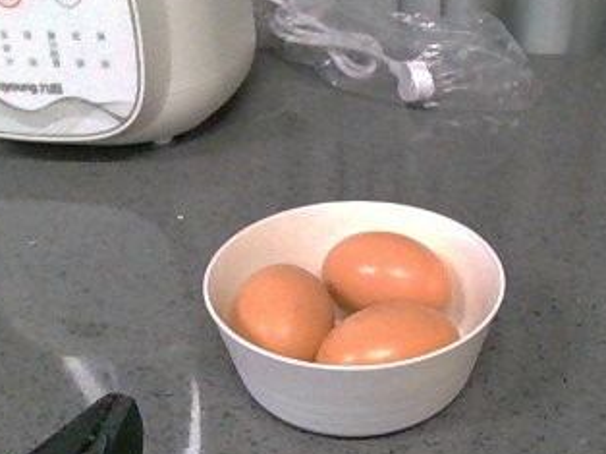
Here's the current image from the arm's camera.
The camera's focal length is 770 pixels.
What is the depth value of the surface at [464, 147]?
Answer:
around 20.6 in
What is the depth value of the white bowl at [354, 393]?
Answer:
around 10.4 in
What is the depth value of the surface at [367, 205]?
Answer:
around 13.6 in
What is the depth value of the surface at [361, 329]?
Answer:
around 11.0 in
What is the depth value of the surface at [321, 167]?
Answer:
around 19.8 in
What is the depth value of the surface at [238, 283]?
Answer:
around 12.6 in
